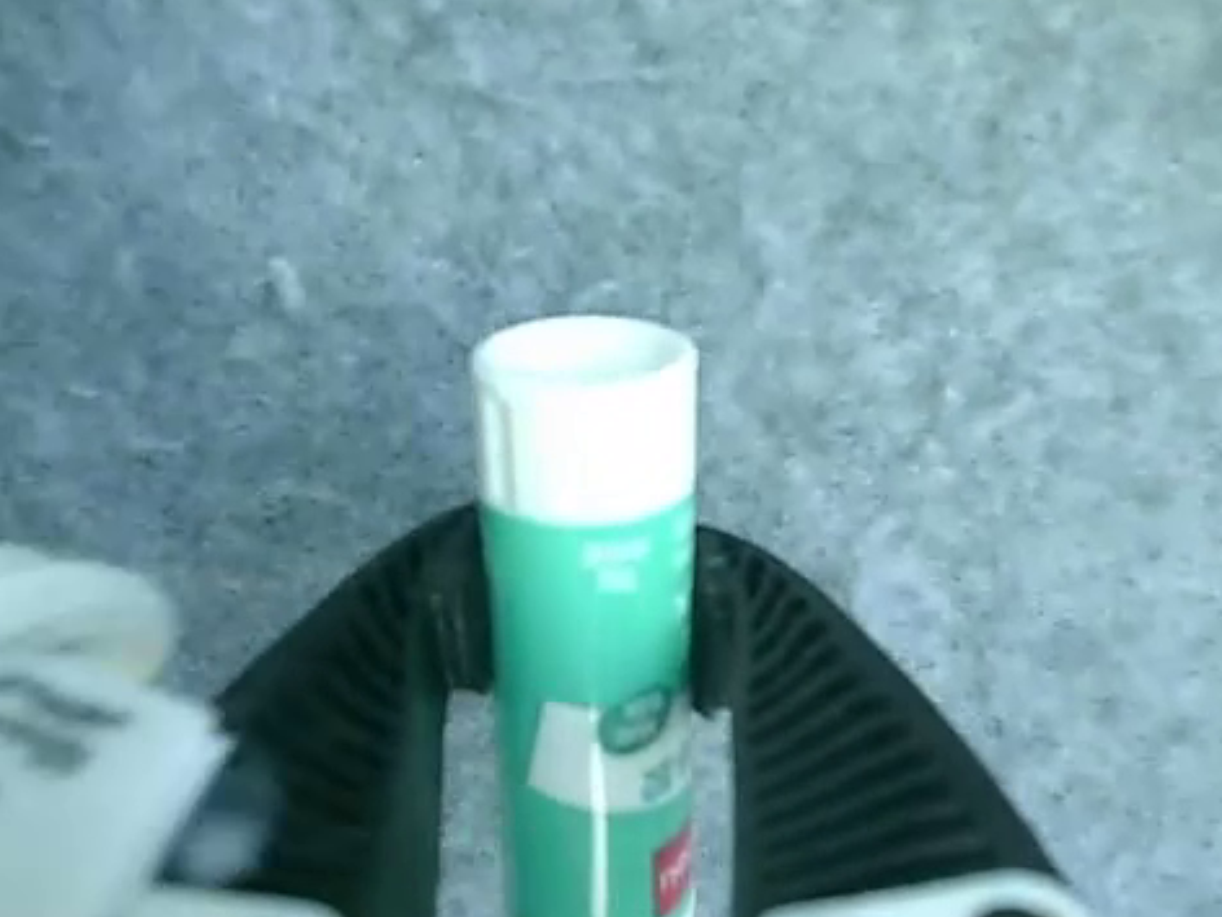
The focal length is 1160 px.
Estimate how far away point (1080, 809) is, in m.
0.189
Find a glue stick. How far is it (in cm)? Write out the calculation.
Pixel: (586, 459)
Opposite edges: (495, 633), (687, 633)
Size in pixels = 687 - 495 = 192 px
Real size ≈ 1.9 cm
Depth = focal length * real size / size in pixels = 1160 * 1.9 / 192 = 11.5 cm
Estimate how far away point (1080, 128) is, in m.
0.149
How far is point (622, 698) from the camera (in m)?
0.115
